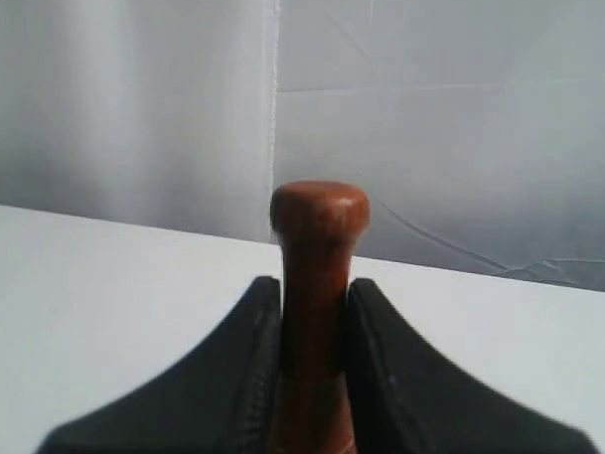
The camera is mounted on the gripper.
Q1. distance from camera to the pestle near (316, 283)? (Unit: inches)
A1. 4.2 in

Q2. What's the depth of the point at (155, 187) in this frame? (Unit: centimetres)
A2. 61.3 cm

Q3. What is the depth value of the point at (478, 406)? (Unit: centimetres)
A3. 6.5 cm

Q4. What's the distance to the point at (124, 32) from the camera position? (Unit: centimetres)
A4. 53.0 cm

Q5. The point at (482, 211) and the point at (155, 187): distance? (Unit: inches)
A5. 15.5 in

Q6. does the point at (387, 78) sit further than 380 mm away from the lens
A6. yes

